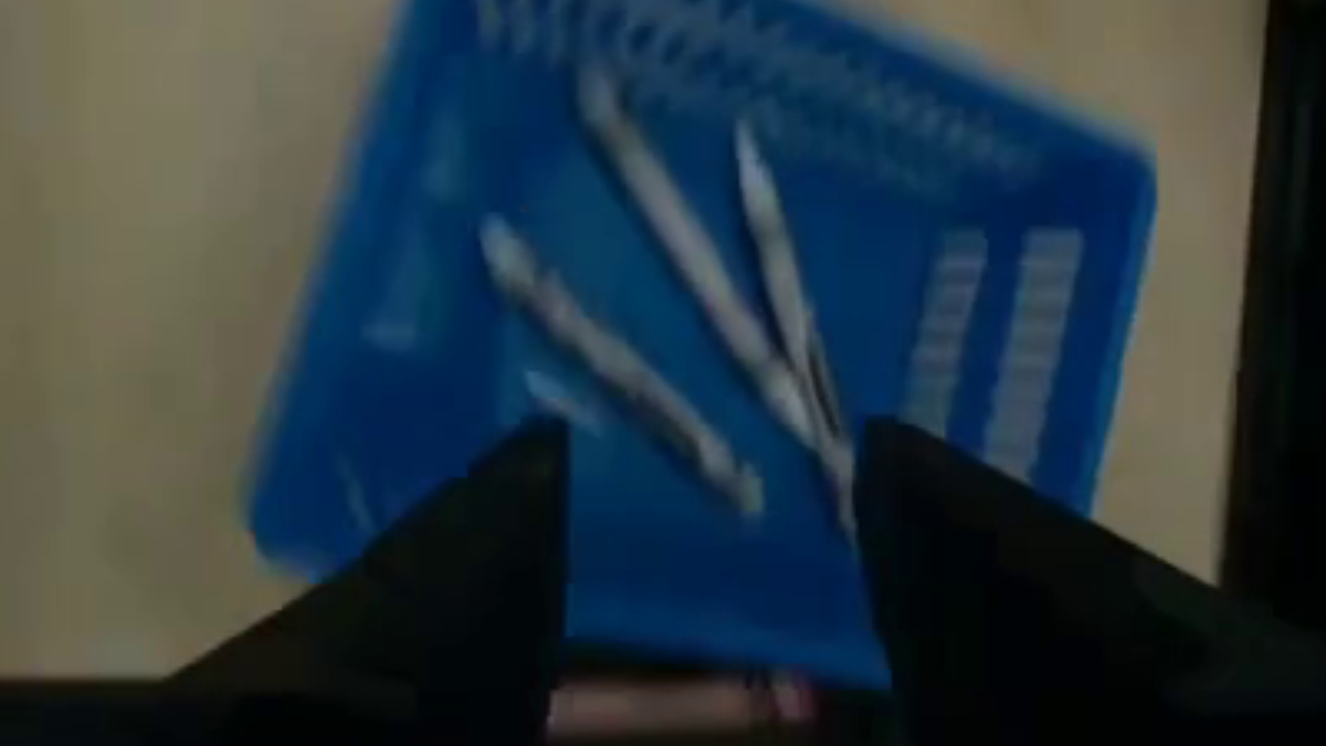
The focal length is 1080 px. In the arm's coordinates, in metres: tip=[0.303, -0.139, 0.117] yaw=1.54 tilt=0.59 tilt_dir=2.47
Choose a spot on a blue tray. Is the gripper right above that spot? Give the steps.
Blue tray: pixel (969, 200)
Spot straight below the gripper: (469, 441)
Offset right in the picture ≈ 0.108 m
Offset up in the picture ≈ 0.053 m
Picture right, in the arm's axes = (cos(yaw), sin(yaw)) = (cos(1.54), sin(1.54)) = (0.031, 1.000)
Picture up, in the arm's axes = (-sin(yaw), cos(yaw)) = (-1.000, 0.031)
Move = offset right * picture right + offset up * picture up = 0.108 * (0.031, 1.000) + 0.053 * (-1.000, 0.031) = (-0.050, 0.110) m
Goal = tip + move = (0.303, -0.139) + (-0.050, 0.110) = (0.253, -0.029) m
Distance to move = sqrt((-0.050)^2 + 0.110^2) = 0.121 m
Lined up (within 0.02 m)? 0.121 >= 0.02, so no
